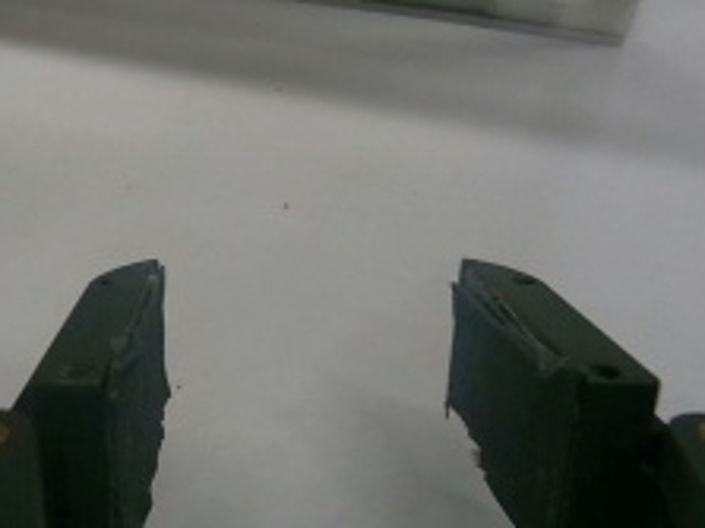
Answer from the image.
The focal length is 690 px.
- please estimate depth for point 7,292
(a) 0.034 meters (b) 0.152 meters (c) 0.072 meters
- (b) 0.152 meters
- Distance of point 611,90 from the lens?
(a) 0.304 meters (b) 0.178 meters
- (b) 0.178 meters
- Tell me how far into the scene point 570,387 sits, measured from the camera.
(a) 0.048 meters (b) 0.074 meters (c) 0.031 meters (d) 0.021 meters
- (b) 0.074 meters
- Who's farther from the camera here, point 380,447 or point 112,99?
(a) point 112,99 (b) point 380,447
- (a) point 112,99
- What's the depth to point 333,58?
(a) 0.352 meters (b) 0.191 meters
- (b) 0.191 meters
